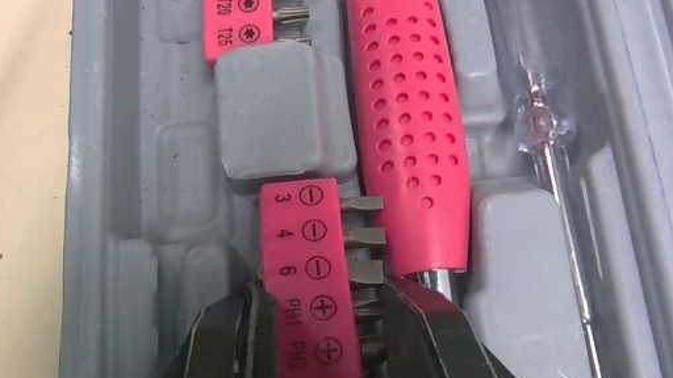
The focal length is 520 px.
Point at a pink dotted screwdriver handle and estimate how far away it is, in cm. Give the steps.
Pixel: (412, 142)
Endpoints: (358, 103), (456, 90)
Apparent size = √((456 − 358)² + (103 − 90)²) = 99 px
Actual size ≈ 2.1 cm
Depth = focal length × actual size / apparent size = 520 × 2.1 / 99 = 11.0 cm
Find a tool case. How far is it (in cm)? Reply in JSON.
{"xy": [178, 141], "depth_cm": 12.3}
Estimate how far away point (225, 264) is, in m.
0.11
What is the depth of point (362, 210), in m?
0.11
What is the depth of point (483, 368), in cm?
6.7
